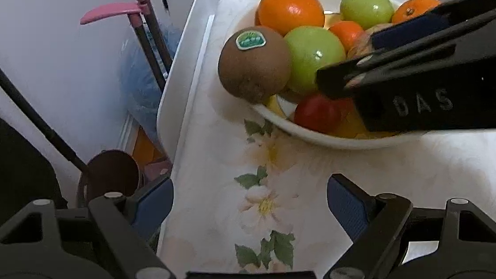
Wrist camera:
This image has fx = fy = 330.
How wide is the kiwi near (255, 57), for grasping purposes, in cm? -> 4.7
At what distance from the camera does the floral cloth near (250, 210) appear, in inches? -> 8.2
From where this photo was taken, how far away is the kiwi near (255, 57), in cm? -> 20.3
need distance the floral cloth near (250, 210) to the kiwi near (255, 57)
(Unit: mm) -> 99
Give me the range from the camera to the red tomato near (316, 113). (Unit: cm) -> 21.7
